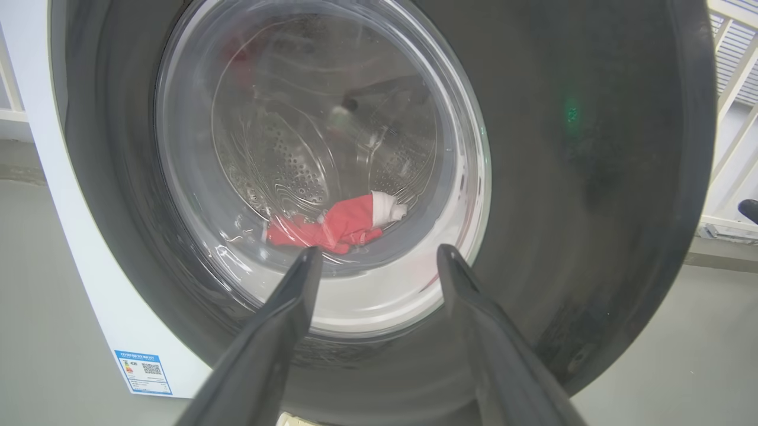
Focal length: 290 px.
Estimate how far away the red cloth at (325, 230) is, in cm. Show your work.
Physical size ≈ 14.2 cm
Opposite edges: (274, 243), (372, 220)
Size in the image = √((372 - 274)² + (243 - 220)²) = 101 px
Depth = focal length · physical size / size in the image = 290 · 14.2 / 101 = 40.8 cm
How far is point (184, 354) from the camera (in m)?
0.430
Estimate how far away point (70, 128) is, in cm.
23.0
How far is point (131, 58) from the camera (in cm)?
23.3
